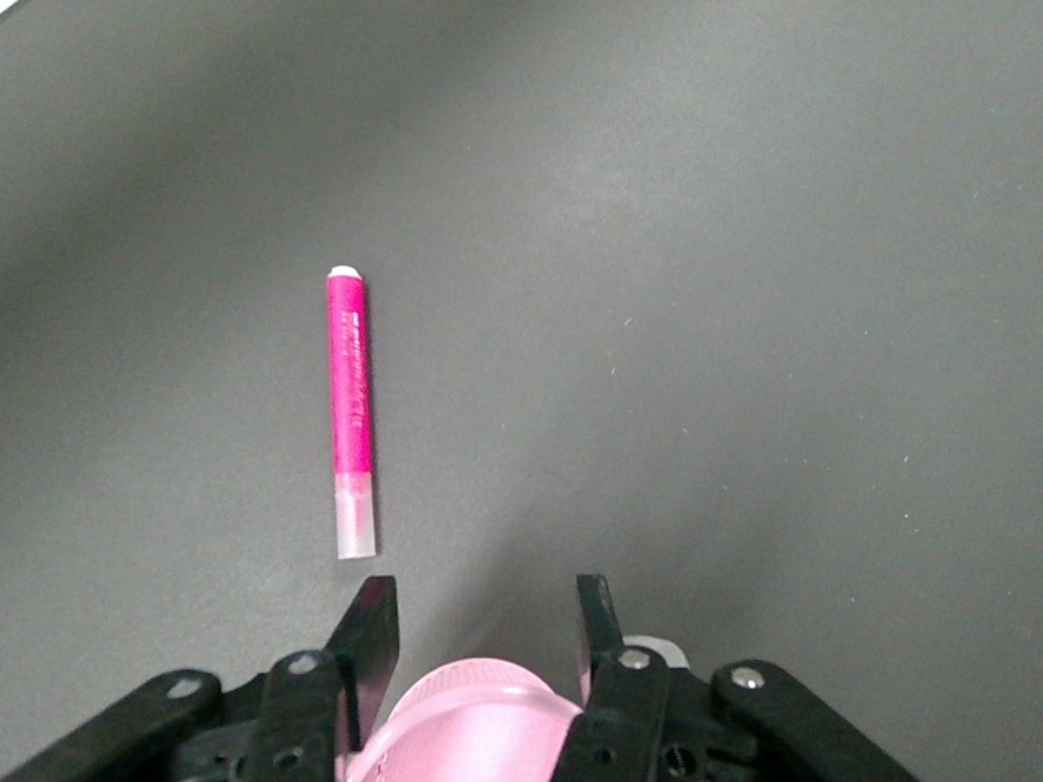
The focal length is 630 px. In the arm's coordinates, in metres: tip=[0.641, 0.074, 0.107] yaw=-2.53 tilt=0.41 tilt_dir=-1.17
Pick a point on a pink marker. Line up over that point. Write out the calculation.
Pink marker: at (346, 294)
Spot straight below the gripper: (481, 624)
Error right in the image ≈ -0.063 m
Error up in the image ≈ 0.144 m
Image right, in the arm's axes = (cos(yaw), sin(yaw)) = (cos(-2.53), sin(-2.53)) = (-0.819, -0.574)
Image up, in the arm's axes = (-sin(yaw), cos(yaw)) = (0.574, -0.819)
Move = error right × image right + error up × image up = -0.063 × (-0.819, -0.574) + 0.144 × (0.574, -0.819) = (0.134, -0.082) m
Goal = tip + move = (0.641, 0.074) + (0.134, -0.082) = (0.775, -0.008) m
Length of the move = √(0.134² + (-0.082)²) = 0.157 m
Lined up before moving (within 0.02 m)? 0.157 ≥ 0.02, so no
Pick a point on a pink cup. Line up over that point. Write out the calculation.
Pink cup: at (479, 720)
Spot straight below the gripper: (481, 624)
Error right in the image ≈ -0.001 m
Error up in the image ≈ -0.025 m
Image right, in the arm's axes = (cos(yaw), sin(yaw)) = (cos(-2.53), sin(-2.53)) = (-0.819, -0.574)
Image up, in the arm's axes = (-sin(yaw), cos(yaw)) = (0.574, -0.819)
Move = error right × image right + error up × image up = -0.001 × (-0.819, -0.574) + (-0.025) × (0.574, -0.819) = (-0.014, 0.021) m
Goal = tip + move = (0.641, 0.074) + (-0.014, 0.021) = (0.627, 0.095) m
Length of the move = √((-0.014)² + 0.021²) = 0.025 m
Lined up before moving (within 0.02 m)? 0.025 ≥ 0.02, so no
